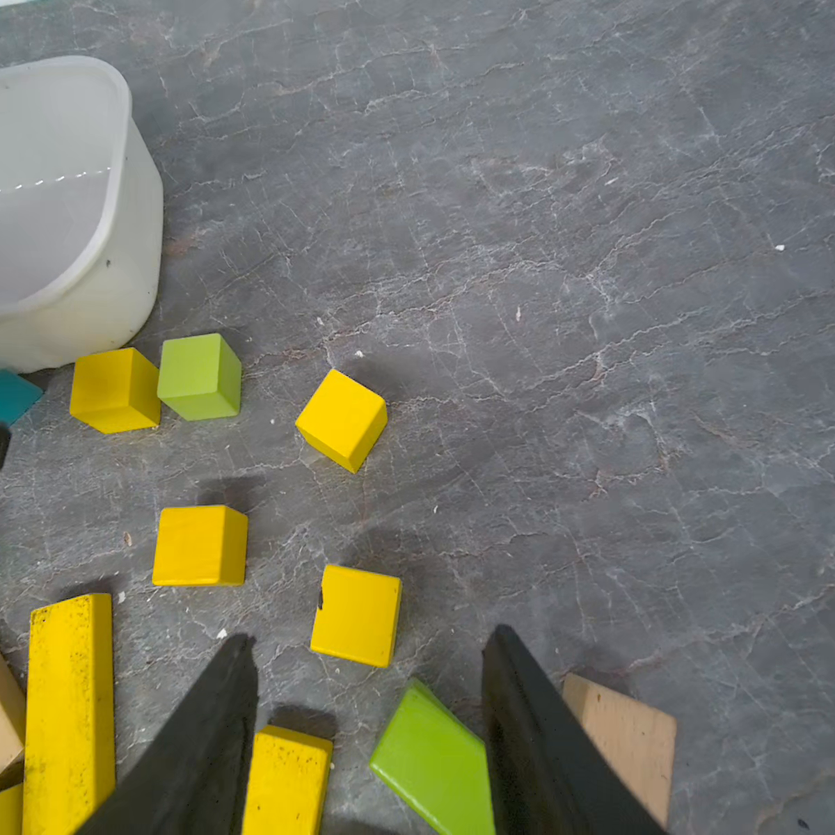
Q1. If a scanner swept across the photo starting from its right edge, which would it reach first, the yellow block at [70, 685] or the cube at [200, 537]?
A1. the cube

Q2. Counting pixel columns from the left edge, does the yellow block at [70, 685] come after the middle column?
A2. no

